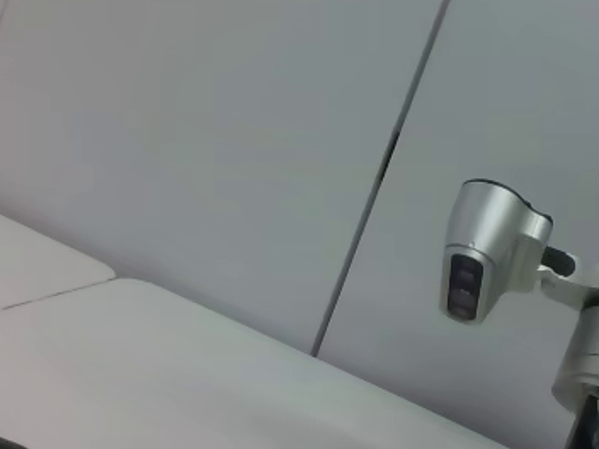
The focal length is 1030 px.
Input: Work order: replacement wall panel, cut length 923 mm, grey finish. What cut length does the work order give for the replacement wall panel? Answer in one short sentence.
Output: The work order gives a cut length of 923 mm.
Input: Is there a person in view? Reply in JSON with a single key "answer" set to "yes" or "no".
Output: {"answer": "no"}
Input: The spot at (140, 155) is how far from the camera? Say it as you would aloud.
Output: Nine hundred thirty millimetres
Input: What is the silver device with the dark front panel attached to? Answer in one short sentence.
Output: The silver device is attached to a jointed arm on its right.
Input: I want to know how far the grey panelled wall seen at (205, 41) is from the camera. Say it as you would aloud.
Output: Eight hundred ninety-eight millimetres
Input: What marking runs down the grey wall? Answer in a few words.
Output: a thin dark straight line
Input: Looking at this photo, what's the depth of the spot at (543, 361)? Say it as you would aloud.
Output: Eight hundred forty-one millimetres
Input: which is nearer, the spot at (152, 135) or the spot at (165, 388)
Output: The spot at (165, 388)
